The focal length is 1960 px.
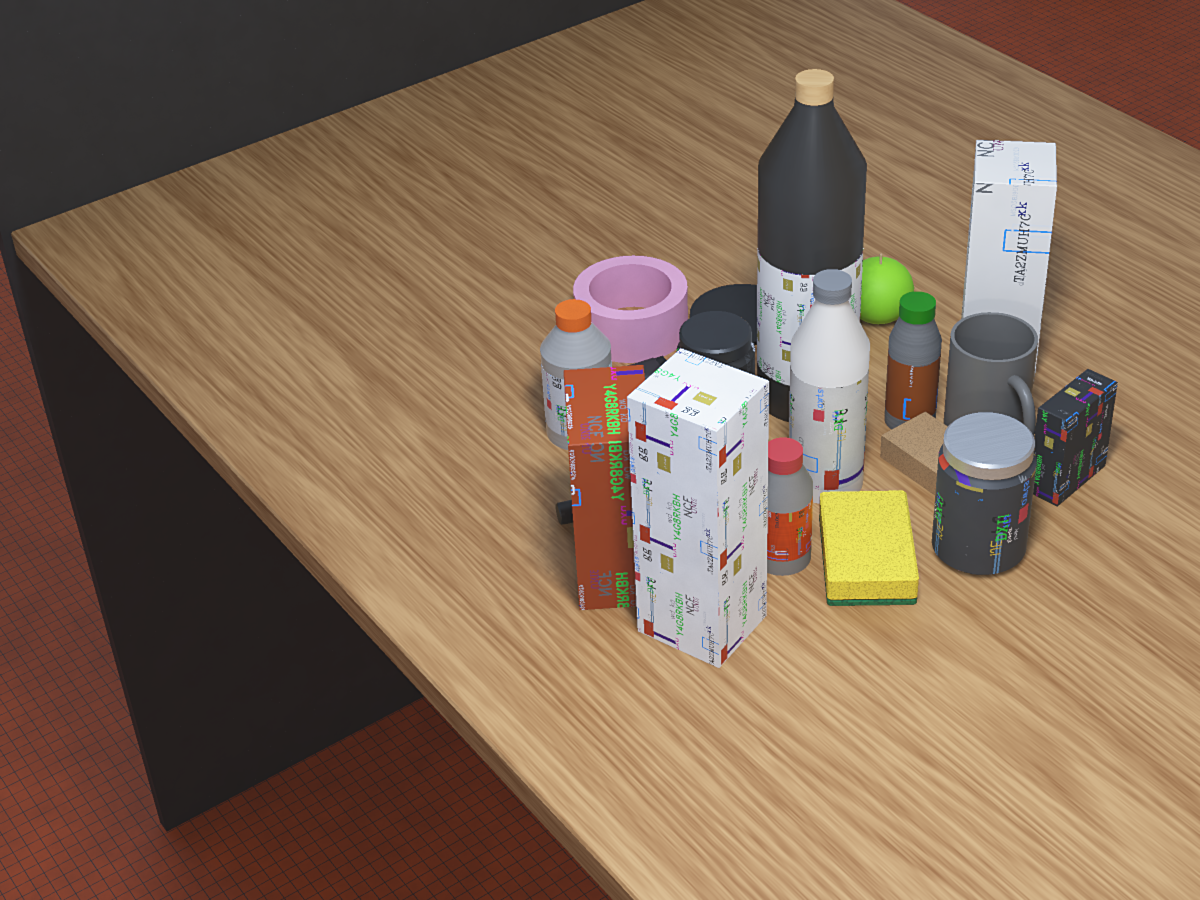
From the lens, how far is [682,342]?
161.9 centimetres

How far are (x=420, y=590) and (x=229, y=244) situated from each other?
572mm

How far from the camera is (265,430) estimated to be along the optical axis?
172.8cm

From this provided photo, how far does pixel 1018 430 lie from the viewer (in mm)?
1500

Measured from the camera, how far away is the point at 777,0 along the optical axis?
2.345 metres

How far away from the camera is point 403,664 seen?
59.63 inches

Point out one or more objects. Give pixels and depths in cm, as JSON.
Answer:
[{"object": "sponge", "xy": [868, 548], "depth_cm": 152.8}, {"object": "box", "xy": [1010, 229], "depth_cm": 164.0}]

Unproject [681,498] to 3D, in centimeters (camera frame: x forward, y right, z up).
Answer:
(139.1, 5.8, -3.4)

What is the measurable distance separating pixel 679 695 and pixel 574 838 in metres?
0.151

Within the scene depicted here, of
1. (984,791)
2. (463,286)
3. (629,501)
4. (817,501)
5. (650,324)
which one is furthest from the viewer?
(463,286)

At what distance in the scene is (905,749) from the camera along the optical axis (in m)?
1.401

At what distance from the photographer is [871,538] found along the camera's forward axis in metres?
1.537

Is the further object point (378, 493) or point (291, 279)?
point (291, 279)

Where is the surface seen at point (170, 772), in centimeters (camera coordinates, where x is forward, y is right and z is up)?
(253.1, -55.5, -41.7)

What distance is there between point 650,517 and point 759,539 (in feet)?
0.291

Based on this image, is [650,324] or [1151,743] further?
[650,324]

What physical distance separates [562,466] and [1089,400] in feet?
1.441

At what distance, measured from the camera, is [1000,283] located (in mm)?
1675
